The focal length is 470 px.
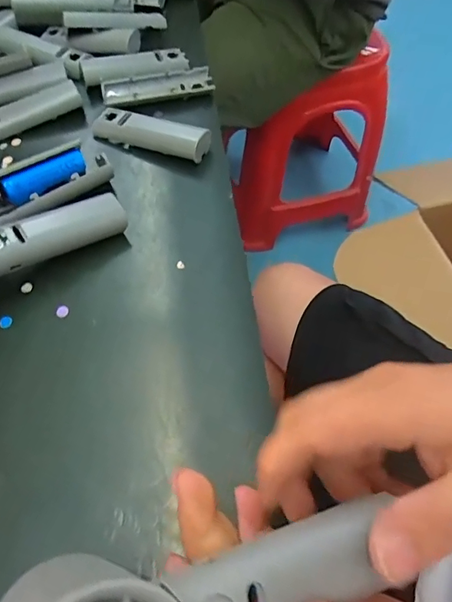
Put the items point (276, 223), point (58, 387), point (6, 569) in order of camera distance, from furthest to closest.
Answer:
point (276, 223) → point (58, 387) → point (6, 569)

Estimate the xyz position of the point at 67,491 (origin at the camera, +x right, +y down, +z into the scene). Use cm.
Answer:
(-9.2, 11.1, 27.0)

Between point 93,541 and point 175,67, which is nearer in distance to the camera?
point 93,541

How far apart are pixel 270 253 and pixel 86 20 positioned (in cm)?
100.4

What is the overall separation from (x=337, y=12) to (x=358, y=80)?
7.65 inches

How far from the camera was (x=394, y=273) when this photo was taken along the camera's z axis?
921 millimetres

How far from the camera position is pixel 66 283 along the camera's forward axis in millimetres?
336

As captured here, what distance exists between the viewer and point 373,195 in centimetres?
133.5

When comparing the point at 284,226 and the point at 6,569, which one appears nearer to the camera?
the point at 6,569

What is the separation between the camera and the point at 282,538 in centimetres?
18.2

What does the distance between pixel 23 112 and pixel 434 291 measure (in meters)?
0.796

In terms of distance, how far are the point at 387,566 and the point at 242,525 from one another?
74 millimetres

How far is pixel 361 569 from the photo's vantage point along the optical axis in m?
0.181

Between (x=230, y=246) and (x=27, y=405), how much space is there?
0.623 ft

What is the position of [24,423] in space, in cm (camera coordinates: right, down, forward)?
(-12.4, 7.5, 28.3)

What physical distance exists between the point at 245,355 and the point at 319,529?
16.1 centimetres

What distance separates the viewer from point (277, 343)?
68.7cm

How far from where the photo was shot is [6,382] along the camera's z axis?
29.5 centimetres

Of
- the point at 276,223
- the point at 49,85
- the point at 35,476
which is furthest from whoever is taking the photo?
the point at 276,223

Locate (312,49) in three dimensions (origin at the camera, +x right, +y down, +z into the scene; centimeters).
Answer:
(15.3, -45.4, 86.0)

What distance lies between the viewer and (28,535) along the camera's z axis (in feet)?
0.831

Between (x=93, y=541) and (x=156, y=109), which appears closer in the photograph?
(x=93, y=541)

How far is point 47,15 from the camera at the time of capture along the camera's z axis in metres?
0.480
